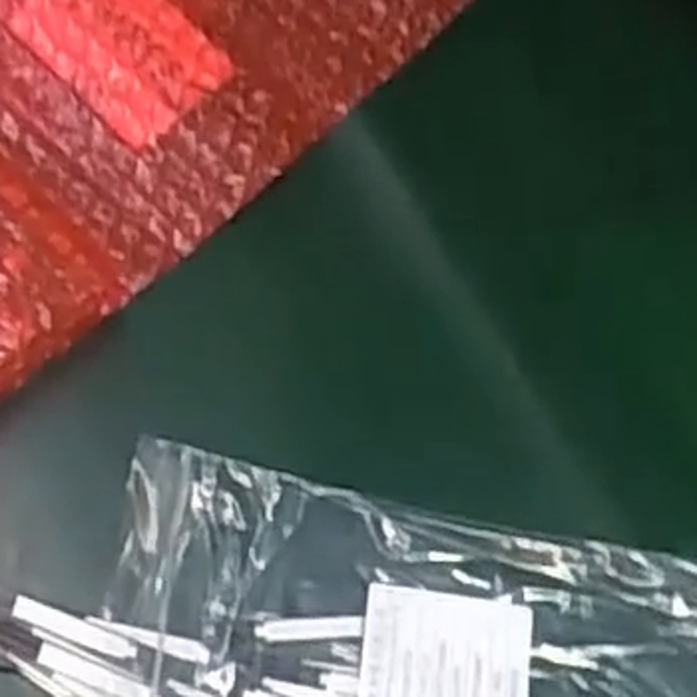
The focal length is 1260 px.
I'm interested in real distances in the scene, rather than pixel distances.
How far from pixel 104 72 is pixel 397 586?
21.0 centimetres

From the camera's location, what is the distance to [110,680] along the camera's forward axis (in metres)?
0.358

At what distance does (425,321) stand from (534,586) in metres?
0.094

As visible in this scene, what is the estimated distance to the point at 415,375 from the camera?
43.0 centimetres

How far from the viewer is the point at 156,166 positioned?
44.3 cm

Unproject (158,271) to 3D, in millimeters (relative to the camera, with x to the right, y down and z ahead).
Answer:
(-65, -26, 429)

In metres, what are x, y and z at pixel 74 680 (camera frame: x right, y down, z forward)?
(-0.079, 0.096, 0.355)

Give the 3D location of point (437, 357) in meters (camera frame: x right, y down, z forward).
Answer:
(0.029, 0.003, 0.429)

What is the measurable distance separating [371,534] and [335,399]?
56 mm

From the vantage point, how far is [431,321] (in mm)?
426

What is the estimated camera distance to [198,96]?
0.454 metres

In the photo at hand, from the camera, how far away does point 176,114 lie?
452 millimetres

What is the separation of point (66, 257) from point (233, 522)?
0.327ft

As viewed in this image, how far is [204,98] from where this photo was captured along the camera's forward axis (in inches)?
17.88

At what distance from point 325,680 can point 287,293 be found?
0.424 ft

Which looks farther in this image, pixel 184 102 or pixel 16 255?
pixel 184 102

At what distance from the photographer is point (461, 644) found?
0.384m

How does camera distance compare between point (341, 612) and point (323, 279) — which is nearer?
point (341, 612)

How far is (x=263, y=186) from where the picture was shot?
445 mm

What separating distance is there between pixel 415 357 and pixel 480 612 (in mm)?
89
